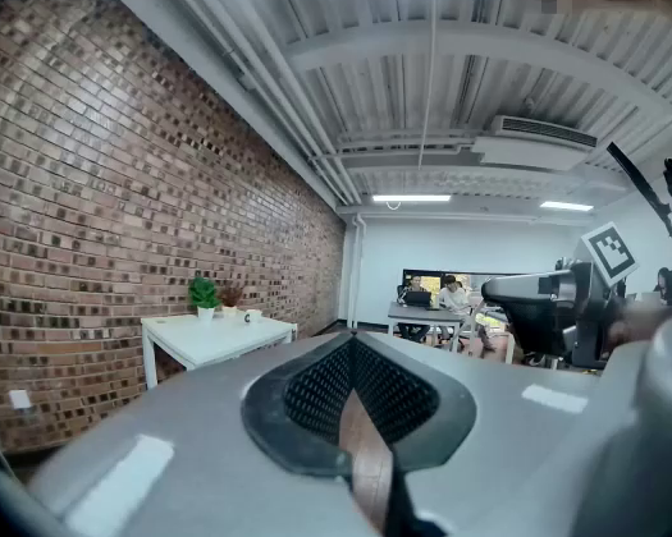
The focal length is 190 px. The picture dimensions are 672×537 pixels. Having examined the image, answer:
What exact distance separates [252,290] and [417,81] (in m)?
2.577

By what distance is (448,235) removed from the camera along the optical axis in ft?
11.900

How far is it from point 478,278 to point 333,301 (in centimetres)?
301.8

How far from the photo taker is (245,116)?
1294 mm

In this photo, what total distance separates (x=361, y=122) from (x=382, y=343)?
254.5 cm

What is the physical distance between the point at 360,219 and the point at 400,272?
54.73 inches

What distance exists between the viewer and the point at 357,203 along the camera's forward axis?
359.9 cm

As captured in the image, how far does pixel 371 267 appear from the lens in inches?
159.66

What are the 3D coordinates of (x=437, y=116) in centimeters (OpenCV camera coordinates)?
(113.0, -168.7, 159.8)

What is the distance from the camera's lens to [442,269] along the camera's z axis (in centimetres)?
364.7

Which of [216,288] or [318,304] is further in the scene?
[318,304]

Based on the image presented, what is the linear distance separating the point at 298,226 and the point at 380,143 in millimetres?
1438

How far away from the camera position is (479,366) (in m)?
0.066

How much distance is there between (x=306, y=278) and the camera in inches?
110.40

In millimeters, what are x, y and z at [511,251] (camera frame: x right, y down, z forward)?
(3717, -262, 3188)

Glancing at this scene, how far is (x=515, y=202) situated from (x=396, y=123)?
9.980 feet

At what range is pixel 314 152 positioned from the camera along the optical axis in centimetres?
210.5

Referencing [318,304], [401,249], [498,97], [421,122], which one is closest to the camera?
[498,97]

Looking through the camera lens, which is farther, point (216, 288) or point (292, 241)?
point (292, 241)

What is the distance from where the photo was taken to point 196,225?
1151 millimetres

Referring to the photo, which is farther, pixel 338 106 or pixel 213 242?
pixel 338 106

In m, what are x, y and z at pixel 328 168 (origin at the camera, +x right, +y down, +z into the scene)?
(-0.113, -1.303, 2.297)

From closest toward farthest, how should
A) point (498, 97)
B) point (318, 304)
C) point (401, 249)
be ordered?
point (498, 97)
point (318, 304)
point (401, 249)
